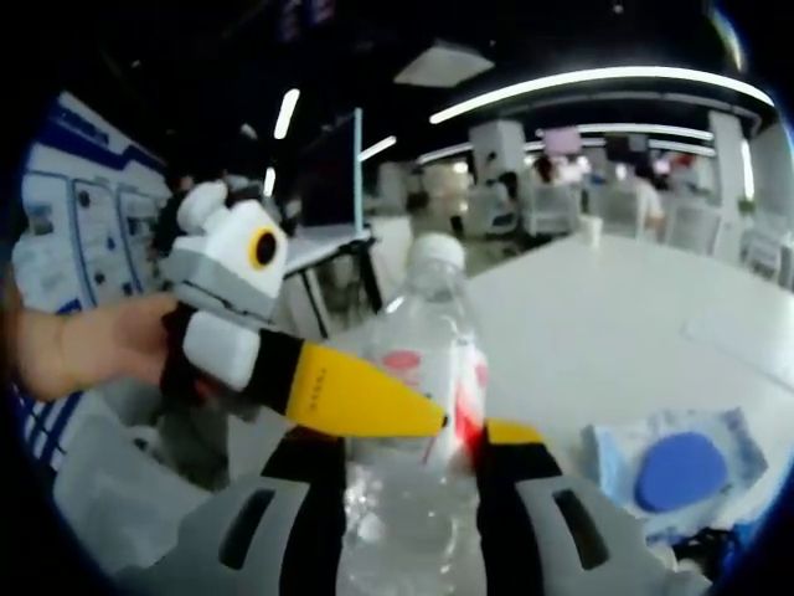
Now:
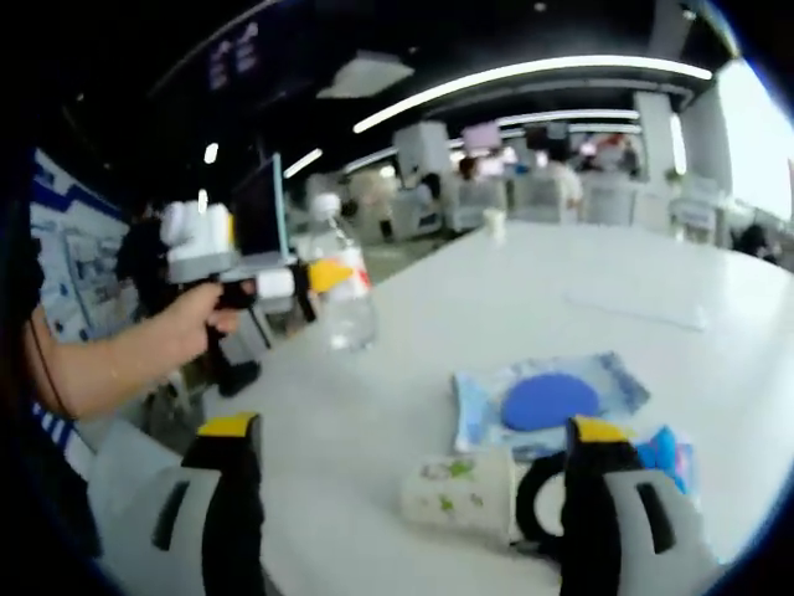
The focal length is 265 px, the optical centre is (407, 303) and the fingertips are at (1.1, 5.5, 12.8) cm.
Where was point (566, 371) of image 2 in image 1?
[699, 431]
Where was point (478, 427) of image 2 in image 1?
[611, 506]
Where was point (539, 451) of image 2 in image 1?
[668, 537]
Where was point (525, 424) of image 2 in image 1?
[661, 502]
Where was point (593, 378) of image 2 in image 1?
[722, 441]
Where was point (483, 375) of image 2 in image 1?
[618, 429]
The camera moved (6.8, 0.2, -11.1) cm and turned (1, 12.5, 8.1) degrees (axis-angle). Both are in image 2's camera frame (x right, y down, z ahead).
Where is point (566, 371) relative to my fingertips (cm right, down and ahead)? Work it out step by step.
Same point in image 1: (699, 431)
Lens distortion: too large to triangulate
Estimated depth ≈ 26.6 cm
Right of the camera ≈ 18.8 cm
Down from the camera ≈ 8.1 cm
From the fingertips = (right, down, depth) - fingertips = (18.8, 8.1, 26.6) - (1.1, 5.5, 12.8) = (17.7, 2.6, 13.8) cm
Between the fingers? no
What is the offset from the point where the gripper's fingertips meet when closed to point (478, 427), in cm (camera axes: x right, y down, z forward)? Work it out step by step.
Same point in image 1: (611, 506)
Lens distortion: too large to triangulate
Estimated depth ≈ 23.8 cm
Right of the camera ≈ 7.1 cm
Down from the camera ≈ 12.5 cm
From the fingertips = (right, down, depth) - fingertips = (7.1, 12.5, 23.8) - (1.1, 5.5, 12.8) = (6.0, 7.0, 11.0) cm
Between the fingers? no
